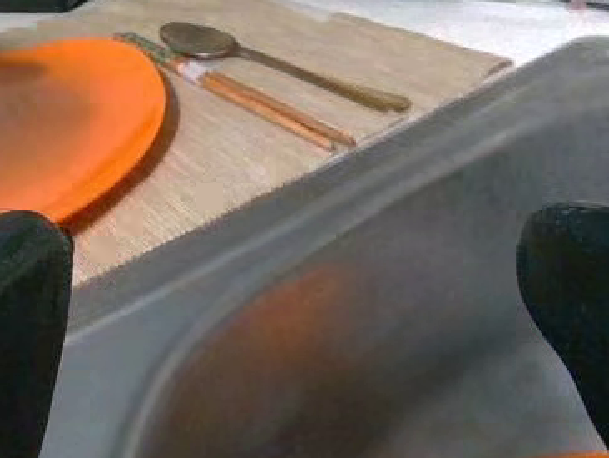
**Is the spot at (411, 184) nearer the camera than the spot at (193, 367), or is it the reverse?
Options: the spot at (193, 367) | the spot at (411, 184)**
the spot at (193, 367)

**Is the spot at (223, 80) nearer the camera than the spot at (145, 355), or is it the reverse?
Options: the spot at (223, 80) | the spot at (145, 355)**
the spot at (145, 355)

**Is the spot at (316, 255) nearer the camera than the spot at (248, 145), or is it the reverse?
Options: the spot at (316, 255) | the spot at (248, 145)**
the spot at (316, 255)

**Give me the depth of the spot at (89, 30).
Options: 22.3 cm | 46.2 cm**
46.2 cm

